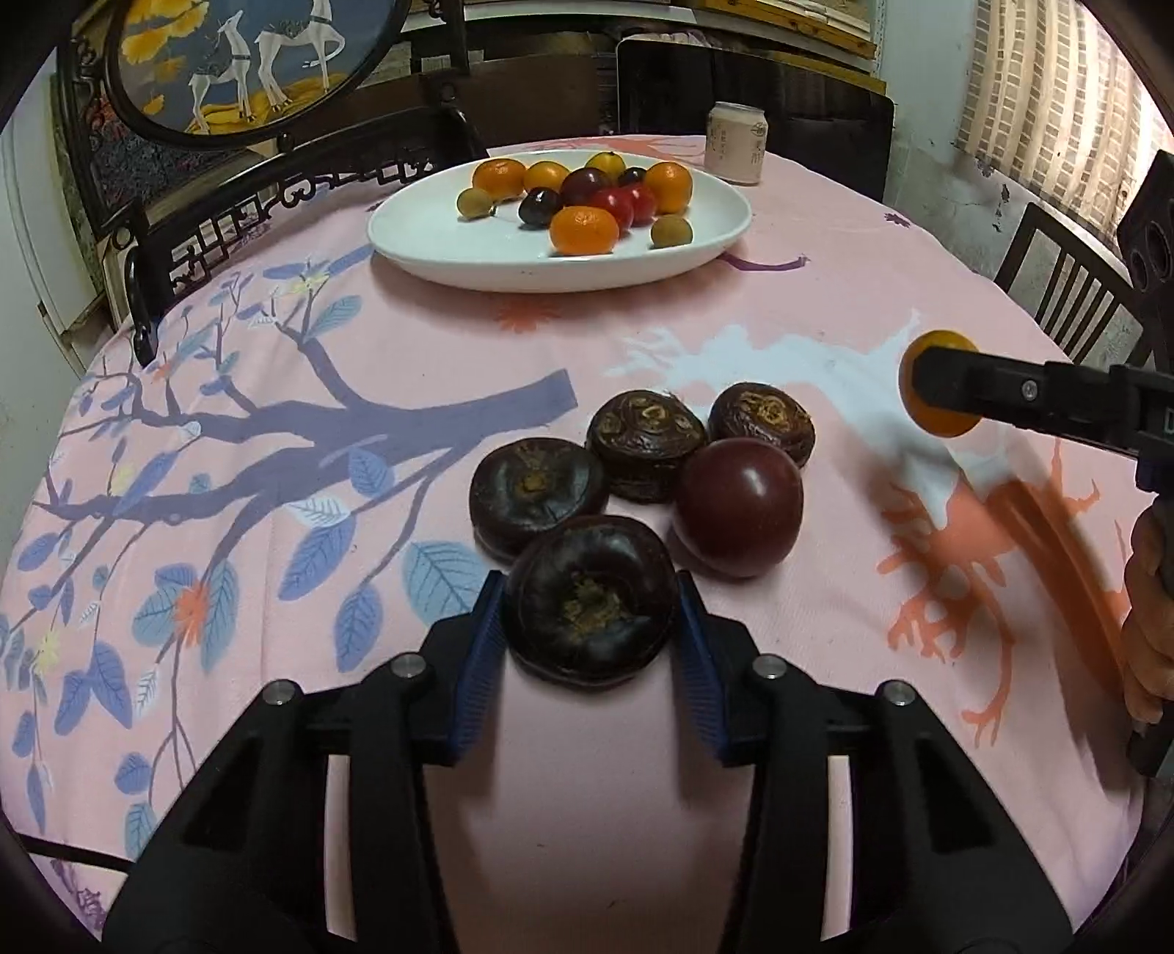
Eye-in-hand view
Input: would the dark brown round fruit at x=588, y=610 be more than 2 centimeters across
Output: yes
